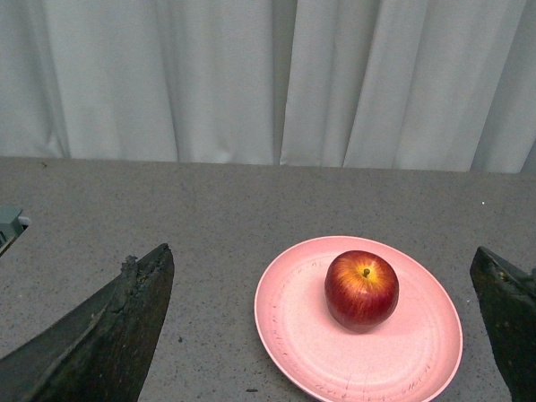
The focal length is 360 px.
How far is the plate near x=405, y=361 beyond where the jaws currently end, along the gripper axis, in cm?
15.1 centimetres
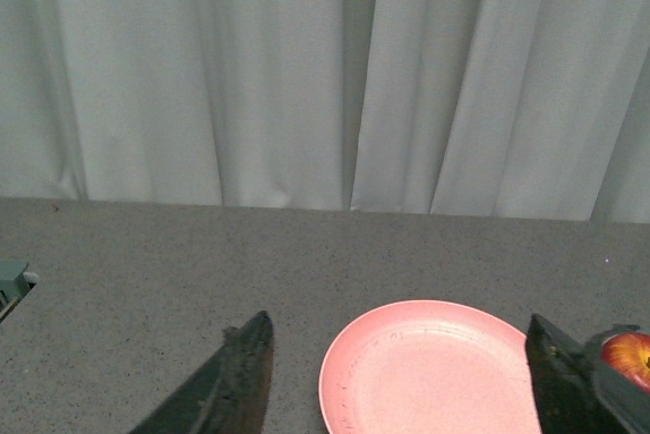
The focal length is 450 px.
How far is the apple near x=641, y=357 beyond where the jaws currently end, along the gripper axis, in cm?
20.4 centimetres
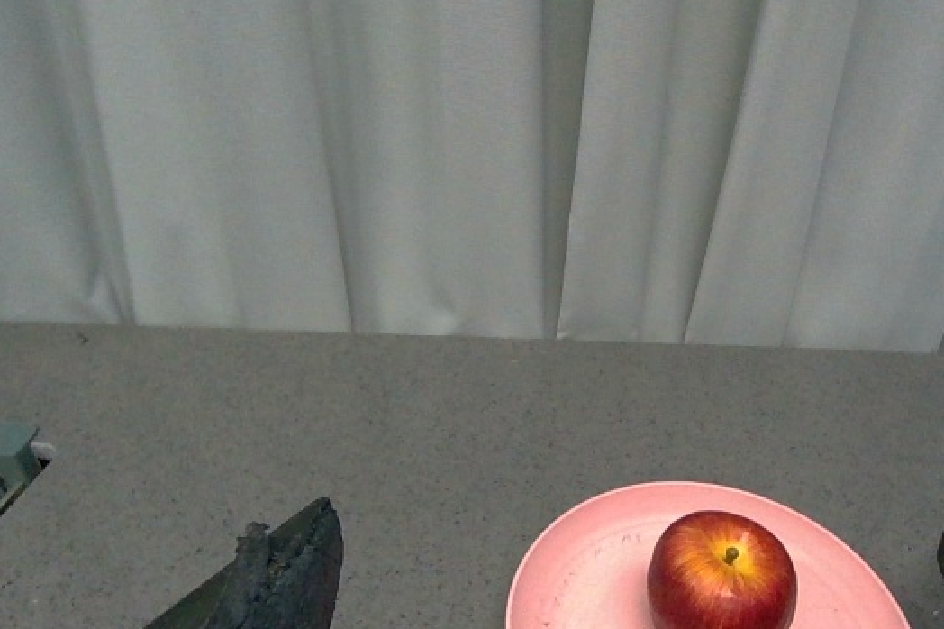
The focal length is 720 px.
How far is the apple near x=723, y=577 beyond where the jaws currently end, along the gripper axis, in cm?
18.8 centimetres
